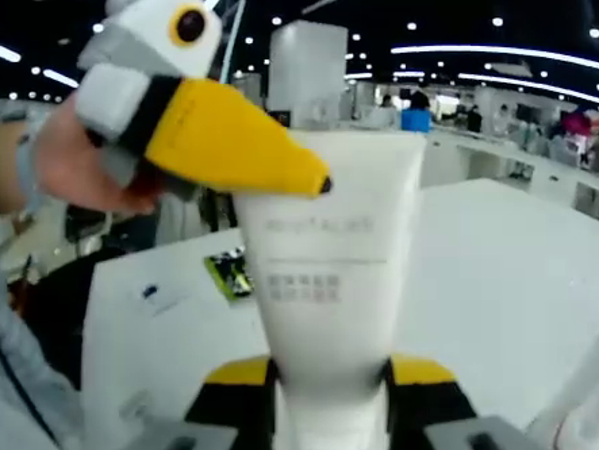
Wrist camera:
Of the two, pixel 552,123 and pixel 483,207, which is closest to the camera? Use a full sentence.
Depth-wise, of pixel 552,123 and pixel 483,207, the nearer is pixel 483,207.
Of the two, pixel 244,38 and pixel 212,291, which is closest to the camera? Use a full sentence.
Depth-wise, of pixel 244,38 and pixel 212,291, the nearer is pixel 212,291.
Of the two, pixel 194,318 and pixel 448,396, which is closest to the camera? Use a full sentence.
Depth-wise, of pixel 194,318 and pixel 448,396, the nearer is pixel 448,396.
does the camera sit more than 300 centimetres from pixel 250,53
Yes
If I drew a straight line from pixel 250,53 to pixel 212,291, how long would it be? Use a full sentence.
The 3D distance between pixel 250,53 and pixel 212,291 comes to 544.1 centimetres.
